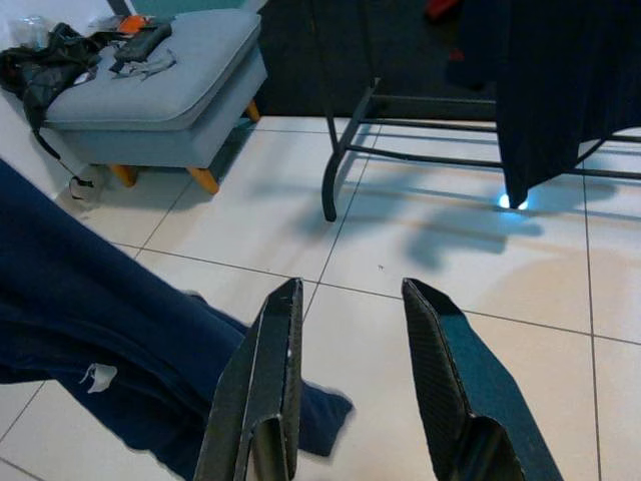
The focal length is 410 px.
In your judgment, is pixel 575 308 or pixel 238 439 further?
pixel 575 308

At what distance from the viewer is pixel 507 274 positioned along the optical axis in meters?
0.85

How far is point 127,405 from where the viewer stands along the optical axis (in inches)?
9.34

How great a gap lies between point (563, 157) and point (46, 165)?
132.0cm

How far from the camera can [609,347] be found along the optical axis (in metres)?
0.73

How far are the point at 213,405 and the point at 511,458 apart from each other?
0.164 ft

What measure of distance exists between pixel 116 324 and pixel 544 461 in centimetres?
18.4

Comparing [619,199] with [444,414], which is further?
[619,199]

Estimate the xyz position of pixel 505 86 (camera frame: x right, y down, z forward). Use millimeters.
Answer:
(278, -222, 609)

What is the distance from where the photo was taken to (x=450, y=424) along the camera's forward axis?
72 mm

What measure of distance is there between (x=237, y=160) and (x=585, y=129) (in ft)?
3.05

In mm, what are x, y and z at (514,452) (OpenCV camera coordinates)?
(29, 33, 61)

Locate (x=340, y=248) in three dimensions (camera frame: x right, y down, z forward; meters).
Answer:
(0.047, 0.032, 0.980)

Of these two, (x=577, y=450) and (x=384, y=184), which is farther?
(x=384, y=184)

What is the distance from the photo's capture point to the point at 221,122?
1090 millimetres

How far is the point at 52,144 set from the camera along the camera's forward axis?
43.42 inches

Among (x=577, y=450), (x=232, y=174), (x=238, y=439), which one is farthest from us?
(x=232, y=174)

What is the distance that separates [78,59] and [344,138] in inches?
28.25

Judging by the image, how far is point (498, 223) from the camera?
92.7cm

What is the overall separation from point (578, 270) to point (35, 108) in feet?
4.29

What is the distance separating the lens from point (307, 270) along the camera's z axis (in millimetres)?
960

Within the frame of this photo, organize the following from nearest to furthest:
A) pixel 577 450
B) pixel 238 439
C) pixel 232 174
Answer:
pixel 238 439, pixel 577 450, pixel 232 174

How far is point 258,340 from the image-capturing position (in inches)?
3.24
